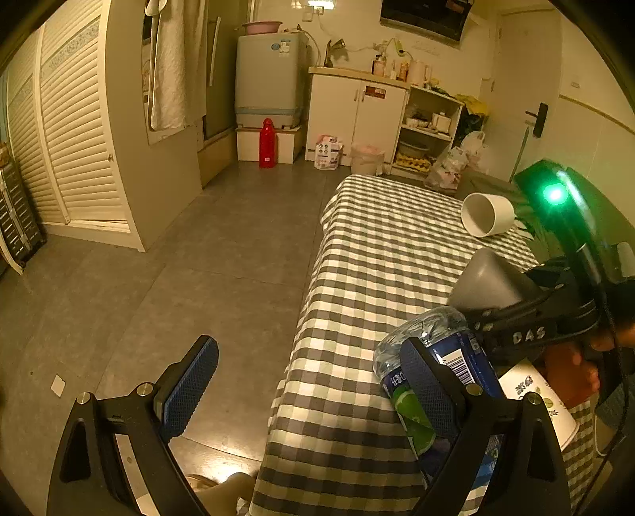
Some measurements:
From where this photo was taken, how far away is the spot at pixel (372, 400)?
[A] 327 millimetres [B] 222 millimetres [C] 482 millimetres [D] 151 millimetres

D

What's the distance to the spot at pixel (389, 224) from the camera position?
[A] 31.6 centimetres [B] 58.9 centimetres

A

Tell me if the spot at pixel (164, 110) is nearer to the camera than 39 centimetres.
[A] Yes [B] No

B

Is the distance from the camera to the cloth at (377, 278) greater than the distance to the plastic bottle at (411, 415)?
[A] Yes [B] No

A

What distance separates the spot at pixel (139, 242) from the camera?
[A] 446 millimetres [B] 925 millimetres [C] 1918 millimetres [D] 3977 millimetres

B

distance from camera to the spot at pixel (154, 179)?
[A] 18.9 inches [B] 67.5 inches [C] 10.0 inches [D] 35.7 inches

D

